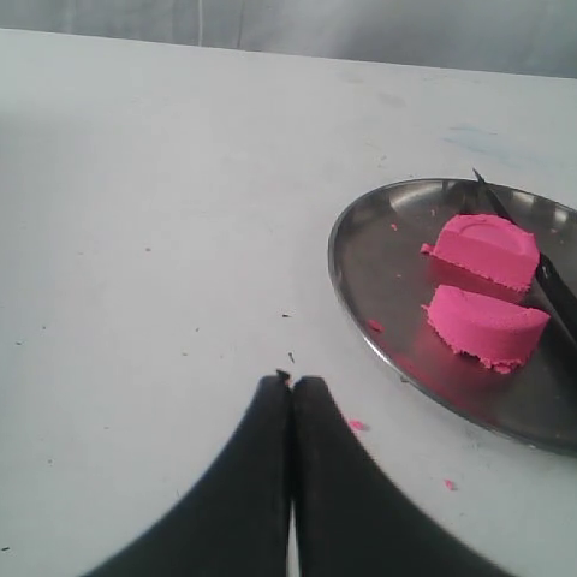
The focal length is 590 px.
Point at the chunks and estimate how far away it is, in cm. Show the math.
Location: (486, 250)
Edge pixels: (444, 227), (536, 267)
Apparent size = sqrt((536 - 444)^2 + (267 - 227)^2) = 100 px
True size: about 6.6 cm
Depth = focal length * true size / apparent size = 590 * 6.6 / 100 = 38.9 cm
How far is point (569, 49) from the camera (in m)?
0.861
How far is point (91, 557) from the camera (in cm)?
23.3
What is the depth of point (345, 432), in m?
0.091
